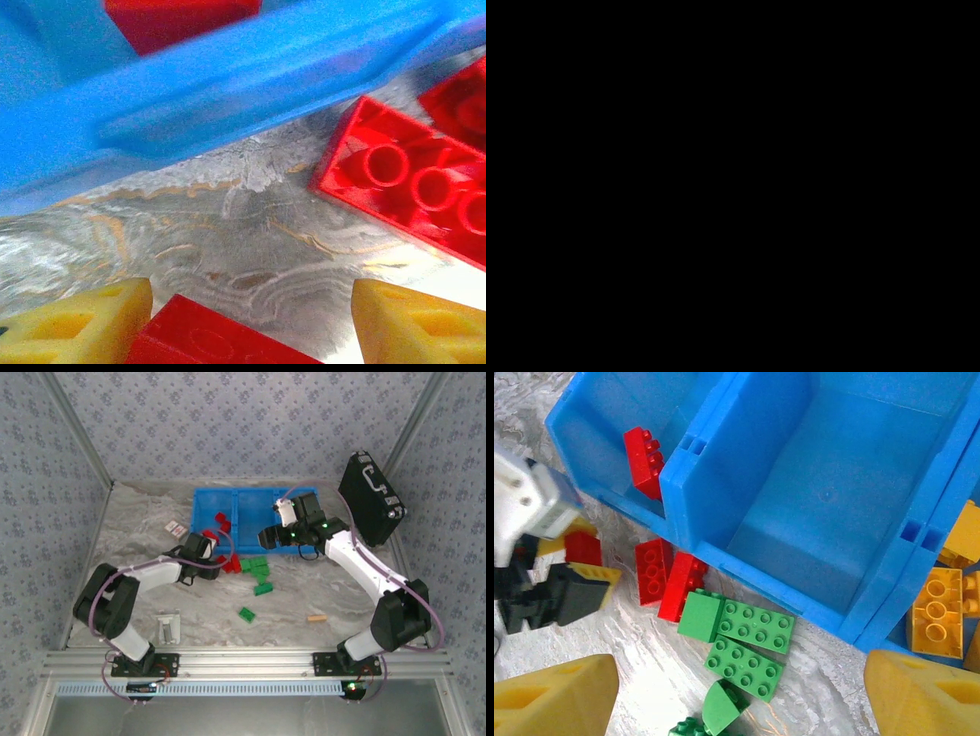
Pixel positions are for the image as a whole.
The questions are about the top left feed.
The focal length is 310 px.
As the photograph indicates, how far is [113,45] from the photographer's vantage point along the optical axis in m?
0.11

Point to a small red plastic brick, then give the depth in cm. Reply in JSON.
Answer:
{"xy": [197, 341], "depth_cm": 7.4}

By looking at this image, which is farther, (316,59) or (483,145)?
(483,145)

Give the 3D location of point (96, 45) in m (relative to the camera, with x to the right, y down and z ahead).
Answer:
(-0.054, -0.051, 0.114)

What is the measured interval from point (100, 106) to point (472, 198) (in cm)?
10.3

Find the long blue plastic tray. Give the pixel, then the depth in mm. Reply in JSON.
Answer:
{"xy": [227, 77], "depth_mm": 60}

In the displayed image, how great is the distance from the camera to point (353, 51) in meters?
0.06

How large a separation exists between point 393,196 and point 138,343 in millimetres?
86

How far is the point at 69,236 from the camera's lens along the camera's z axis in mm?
112

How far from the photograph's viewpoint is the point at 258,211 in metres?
0.11

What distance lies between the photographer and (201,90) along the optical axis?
60 mm

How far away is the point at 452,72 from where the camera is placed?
0.11 meters

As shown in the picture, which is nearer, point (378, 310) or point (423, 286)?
point (378, 310)

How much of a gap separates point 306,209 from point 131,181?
0.212ft

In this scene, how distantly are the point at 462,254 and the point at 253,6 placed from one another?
9.5cm

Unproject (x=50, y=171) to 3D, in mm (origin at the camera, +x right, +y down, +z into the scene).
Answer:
(-36, -2, 58)

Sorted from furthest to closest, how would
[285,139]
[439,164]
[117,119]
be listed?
[285,139] > [439,164] > [117,119]

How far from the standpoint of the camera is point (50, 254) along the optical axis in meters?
0.11

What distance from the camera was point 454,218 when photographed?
0.09 m

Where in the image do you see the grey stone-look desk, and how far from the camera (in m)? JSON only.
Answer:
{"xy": [227, 226], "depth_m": 0.112}
